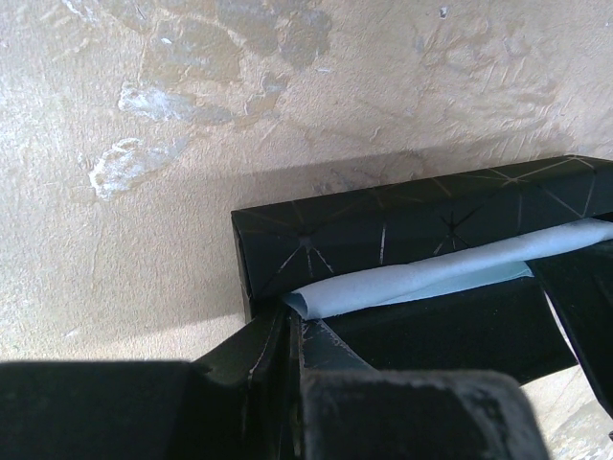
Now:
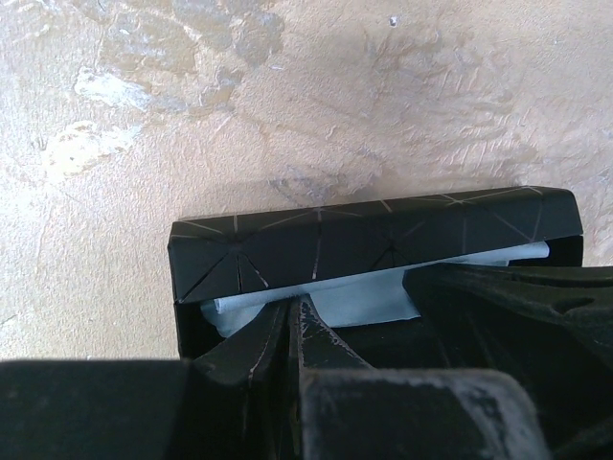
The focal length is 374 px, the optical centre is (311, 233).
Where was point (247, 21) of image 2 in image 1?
[293, 21]
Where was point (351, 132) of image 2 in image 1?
[395, 133]
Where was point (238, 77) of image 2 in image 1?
[283, 82]
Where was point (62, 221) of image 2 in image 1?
[114, 239]
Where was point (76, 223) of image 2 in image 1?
[127, 239]
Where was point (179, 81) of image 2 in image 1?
[224, 91]
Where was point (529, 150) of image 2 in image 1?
[566, 139]
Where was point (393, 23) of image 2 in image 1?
[443, 14]
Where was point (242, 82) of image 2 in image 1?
[288, 88]
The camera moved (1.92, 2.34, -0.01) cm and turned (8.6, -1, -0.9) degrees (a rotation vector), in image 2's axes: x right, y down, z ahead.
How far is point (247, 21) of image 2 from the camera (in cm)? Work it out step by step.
Match in image 1: (293, 21)
Lens distortion: small
Without the rotation = (293, 21) rotated by (-8.6, 1, 0.9) degrees = (303, 90)
Parallax in y = 90 - 21 = 69 px
Pixels from centre = 90 - 233 = -143 px
Depth = (focal length × move down - pixels from centre × move ahead) / parallax = (374 × 2.34 - (-143) × (-0.01)) / 69 = (875.16 - 1.43) / 69 = 873.73 / 69 = 12.7 cm
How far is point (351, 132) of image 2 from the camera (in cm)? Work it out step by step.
Match in image 1: (395, 133)
Lens distortion: small
Without the rotation = (395, 133) rotated by (-8.6, 1, 0.9) degrees = (401, 192)
Parallax in y = 192 - 132 = 60 px
Pixels from centre = 192 - 233 = -41 px
Depth = (focal length × move down - pixels from centre × move ahead) / parallax = (374 × 2.34 - (-41) × (-0.01)) / 60 = (875.16 - 0.41) / 60 = 874.75 / 60 = 14.6 cm
